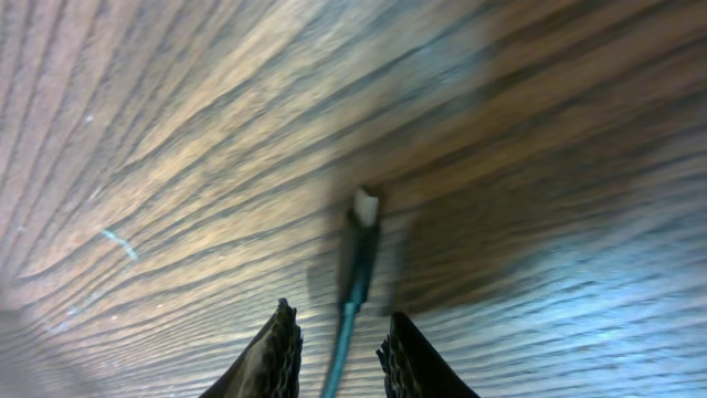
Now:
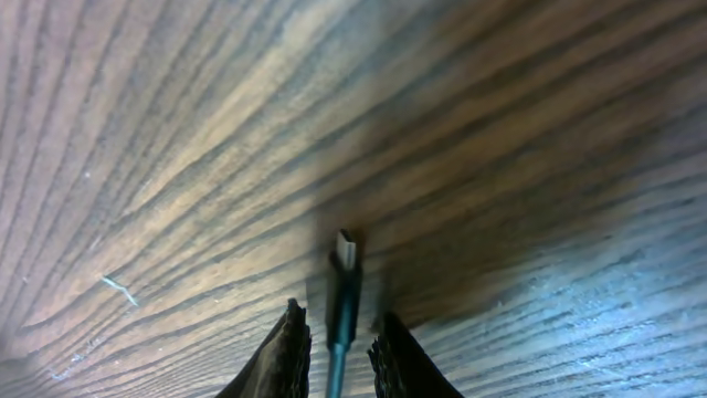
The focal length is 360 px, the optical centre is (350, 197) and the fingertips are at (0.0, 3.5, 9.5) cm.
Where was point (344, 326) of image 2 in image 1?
[357, 287]
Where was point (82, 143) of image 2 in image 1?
[84, 82]
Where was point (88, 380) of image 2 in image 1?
[85, 334]
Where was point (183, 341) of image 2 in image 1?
[184, 298]
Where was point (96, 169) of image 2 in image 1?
[99, 112]
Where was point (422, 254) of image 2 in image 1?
[446, 215]
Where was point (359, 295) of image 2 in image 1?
[375, 256]
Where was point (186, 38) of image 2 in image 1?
out of view
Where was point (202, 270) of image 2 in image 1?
[208, 225]
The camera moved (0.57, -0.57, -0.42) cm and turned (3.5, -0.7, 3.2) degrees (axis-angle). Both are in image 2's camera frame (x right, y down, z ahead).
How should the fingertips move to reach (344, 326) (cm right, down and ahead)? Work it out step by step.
Match in image 1: (357, 287)
Lens distortion: small
With the camera's turn undone = (357, 287) rotated by (-3.5, 0.7, -3.2) degrees = (367, 310)
Disparity in x = 367 - 344 = 23 px
Pixels from centre = 367 - 350 = 17 px
Depth = (focal length × move right - pixels from centre × move ahead) / disparity = (360 × 0.57 - 17 × (-0.42)) / 23 = (205.2 - (-7.14)) / 23 = 212.34 / 23 = 9.2 cm
Right of the camera = (x - centre x) × depth / focal length = (344 - 350) × 9.2 / 360 = -0.2 cm
Down from the camera = (y - centre y) × depth / focal length = (326 - 197) × 9.2 / 360 = 3.3 cm
From the fingertips = (right, down, depth) - fingertips = (-0.2, 3.3, 9.2) - (0.0, 3.5, 9.5) = (-0.2, -0.2, -0.3) cm
Between the fingers? yes
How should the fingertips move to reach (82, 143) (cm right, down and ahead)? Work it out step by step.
Match in image 1: (84, 82)
Lens distortion: small
With the camera's turn undone = (84, 82) rotated by (-3.5, 0.7, -3.2) degrees = (90, 121)
Disparity in y = 121 - 143 = -22 px
Pixels from centre = 121 - 197 = -76 px
Depth = (focal length × move down - pixels from centre × move ahead) / disparity = (360 × (-0.57) - (-76) × (-0.42)) / (-22) = (-205.2 - 31.92) / (-22) = -237.12 / (-22) = 10.8 cm
Right of the camera ≈ -8.2 cm
Down from the camera ≈ -1.6 cm
From the fingertips = (right, down, depth) - fingertips = (-8.2, -1.6, 10.8) - (0.0, 3.5, 9.5) = (-8.2, -5.1, 1.3) cm
Between the fingers? no
